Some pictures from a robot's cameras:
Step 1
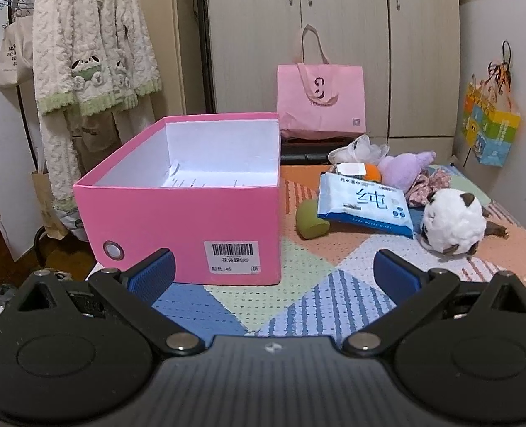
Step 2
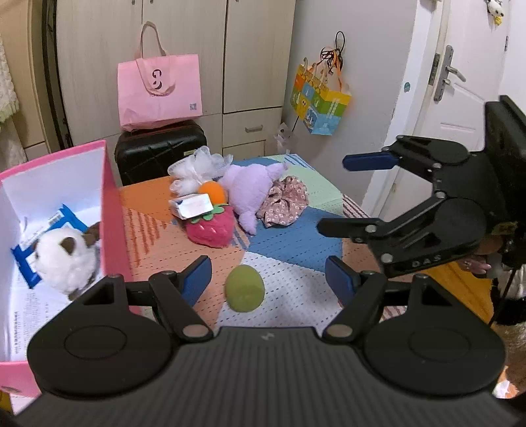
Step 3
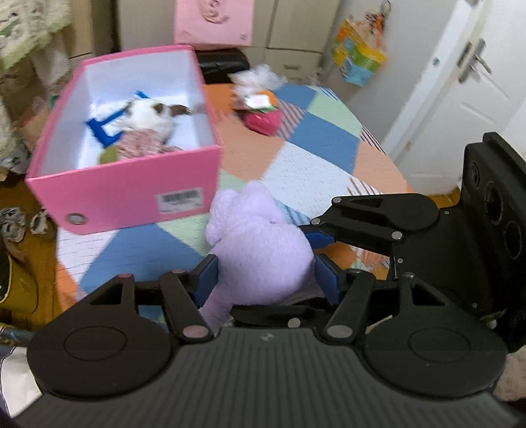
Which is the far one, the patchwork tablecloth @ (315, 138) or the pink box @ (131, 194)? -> the patchwork tablecloth
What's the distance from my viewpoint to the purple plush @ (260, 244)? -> 15.4cm
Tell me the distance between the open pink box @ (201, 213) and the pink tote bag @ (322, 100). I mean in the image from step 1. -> 90.4cm
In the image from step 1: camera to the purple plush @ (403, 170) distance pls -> 42.3cm
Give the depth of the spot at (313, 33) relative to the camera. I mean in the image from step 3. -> 107.3cm
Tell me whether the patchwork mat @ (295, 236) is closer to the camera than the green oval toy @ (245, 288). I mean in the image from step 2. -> no
